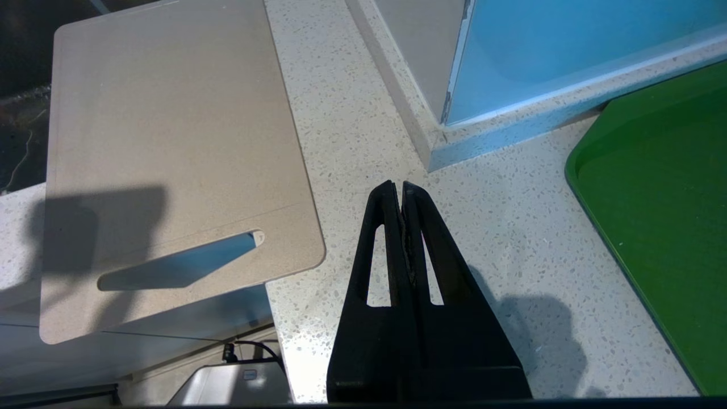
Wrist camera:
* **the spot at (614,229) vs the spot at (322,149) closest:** the spot at (614,229)
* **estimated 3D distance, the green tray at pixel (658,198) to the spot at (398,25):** 268 mm
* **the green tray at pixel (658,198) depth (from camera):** 308 mm
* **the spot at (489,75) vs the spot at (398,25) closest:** the spot at (489,75)
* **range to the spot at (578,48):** 268 mm
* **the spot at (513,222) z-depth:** 309 mm
